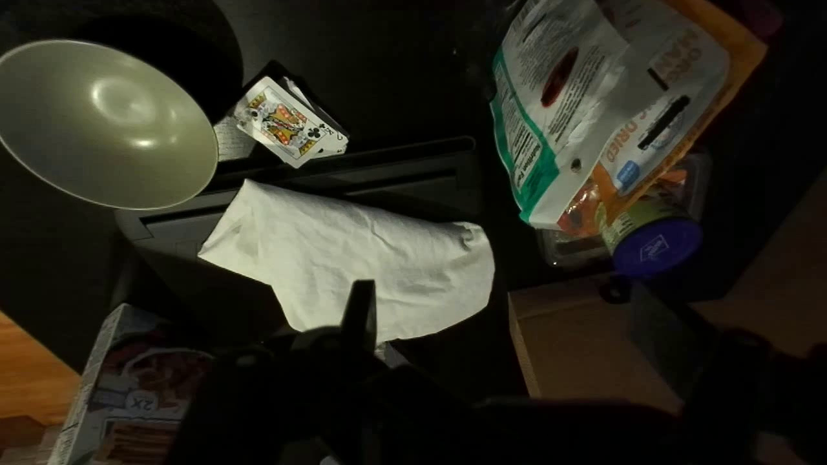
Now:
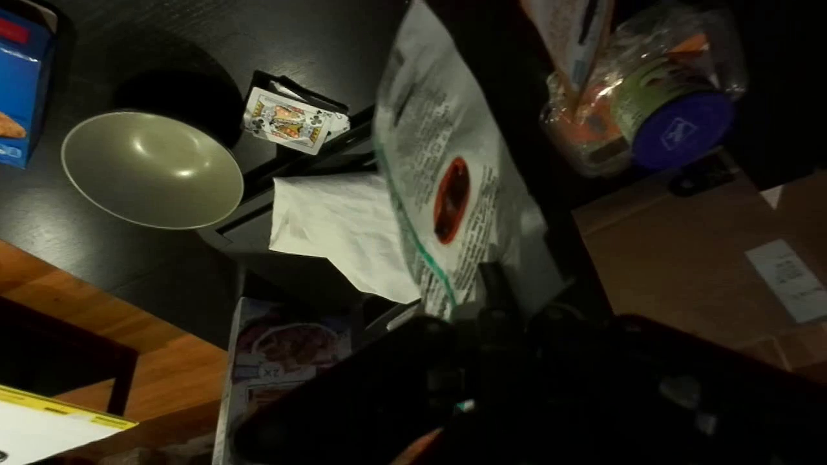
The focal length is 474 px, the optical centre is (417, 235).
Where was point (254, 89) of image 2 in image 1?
[265, 78]
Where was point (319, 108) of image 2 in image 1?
[324, 122]
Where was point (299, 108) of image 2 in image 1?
[303, 115]
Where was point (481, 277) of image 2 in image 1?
moved
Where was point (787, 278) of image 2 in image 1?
hidden
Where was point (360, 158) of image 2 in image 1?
[346, 186]
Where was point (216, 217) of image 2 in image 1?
[156, 203]
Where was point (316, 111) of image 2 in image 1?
[320, 124]
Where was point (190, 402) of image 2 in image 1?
out of view
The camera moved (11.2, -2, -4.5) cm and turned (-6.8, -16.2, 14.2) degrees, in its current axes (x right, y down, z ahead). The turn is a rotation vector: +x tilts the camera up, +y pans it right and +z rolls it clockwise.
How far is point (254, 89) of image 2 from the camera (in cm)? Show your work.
Match in image 1: (265, 78)
Lens distortion: small
Without the rotation = (265, 78) rotated by (6.8, 16.2, -14.2) degrees = (360, 50)
Disparity in x = 360 - 254 = 106 px
Pixels from centre = 360 - 417 = -57 px
Depth = (focal length · move right - pixels from centre · move ahead) / disparity = (474 · 11.2 - (-57) · (-4.5)) / 106 = (5308.8 - 256.5) / 106 = 5052.3 / 106 = 47.7 cm
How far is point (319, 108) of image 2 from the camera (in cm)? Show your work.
Match in image 1: (324, 122)
Lens distortion: small
Without the rotation = (324, 122) rotated by (6.8, 16.2, -14.2) degrees = (425, 75)
Disparity in x = 425 - 319 = 106 px
Pixels from centre = 425 - 417 = 8 px
Depth = (focal length · move right - pixels from centre · move ahead) / disparity = (474 · 11.2 - 8 · (-4.5)) / 106 = (5308.8 - (-36)) / 106 = 5344.8 / 106 = 50.4 cm
